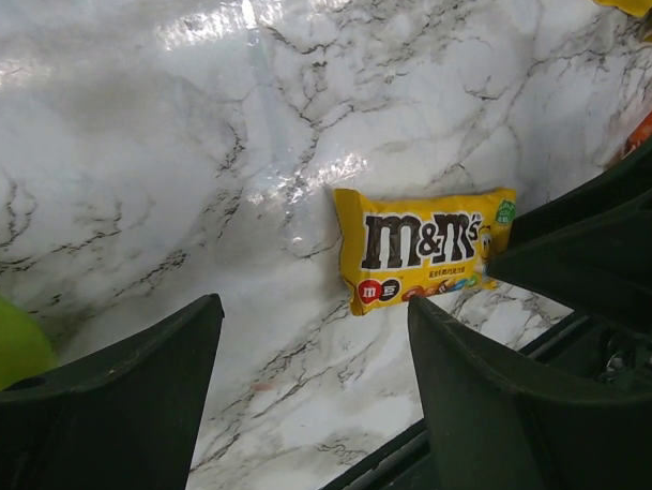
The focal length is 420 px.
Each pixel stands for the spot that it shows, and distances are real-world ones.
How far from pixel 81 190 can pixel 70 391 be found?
0.343 feet

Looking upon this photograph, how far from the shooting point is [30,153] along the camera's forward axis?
0.459 ft

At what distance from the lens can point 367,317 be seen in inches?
9.12

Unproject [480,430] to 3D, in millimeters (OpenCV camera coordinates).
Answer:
(29, 35, 78)

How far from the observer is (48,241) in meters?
0.149

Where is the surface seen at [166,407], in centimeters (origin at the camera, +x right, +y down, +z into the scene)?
(-3.8, 3.9, 10.0)

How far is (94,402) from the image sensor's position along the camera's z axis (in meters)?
0.070

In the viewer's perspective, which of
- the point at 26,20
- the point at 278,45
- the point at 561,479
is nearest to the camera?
the point at 561,479

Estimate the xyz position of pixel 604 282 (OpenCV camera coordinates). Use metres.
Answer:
(0.138, 0.019, 0.204)

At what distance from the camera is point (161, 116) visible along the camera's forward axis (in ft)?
0.511

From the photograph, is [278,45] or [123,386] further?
[278,45]

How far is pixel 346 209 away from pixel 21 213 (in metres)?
0.126

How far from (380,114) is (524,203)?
0.422ft

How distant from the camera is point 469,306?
10.69 inches

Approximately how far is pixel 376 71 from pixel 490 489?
172 mm

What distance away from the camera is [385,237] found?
19.3cm

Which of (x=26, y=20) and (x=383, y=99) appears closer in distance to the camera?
(x=26, y=20)

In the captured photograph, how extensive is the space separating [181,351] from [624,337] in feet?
1.364

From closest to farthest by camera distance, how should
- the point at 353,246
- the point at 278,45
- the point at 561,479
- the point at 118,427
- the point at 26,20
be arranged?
the point at 561,479 < the point at 118,427 < the point at 26,20 < the point at 278,45 < the point at 353,246

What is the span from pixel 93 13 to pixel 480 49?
179mm

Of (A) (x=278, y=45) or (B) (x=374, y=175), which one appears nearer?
(A) (x=278, y=45)

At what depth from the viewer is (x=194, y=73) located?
157 millimetres

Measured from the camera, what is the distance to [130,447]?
3.24 inches
